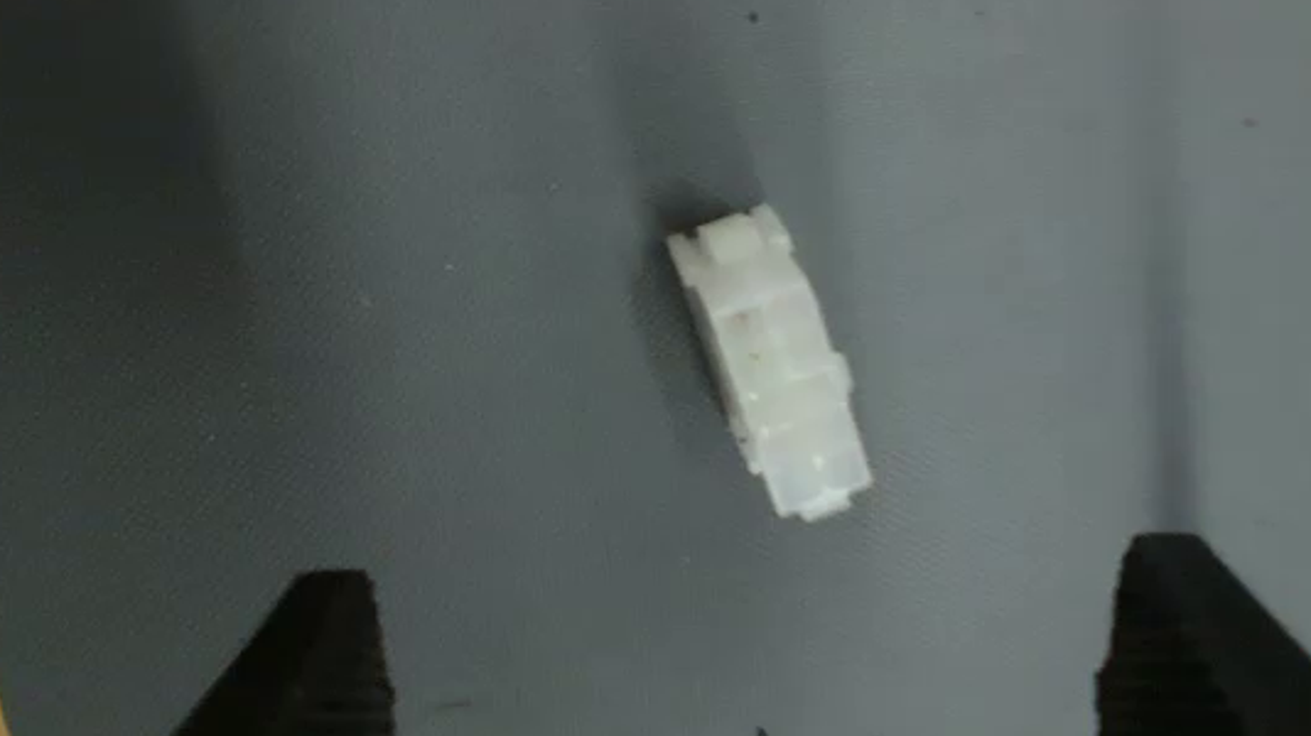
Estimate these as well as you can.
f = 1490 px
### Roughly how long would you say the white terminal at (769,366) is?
Approximately 3.0cm

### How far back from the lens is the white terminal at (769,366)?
Approximately 13.9cm

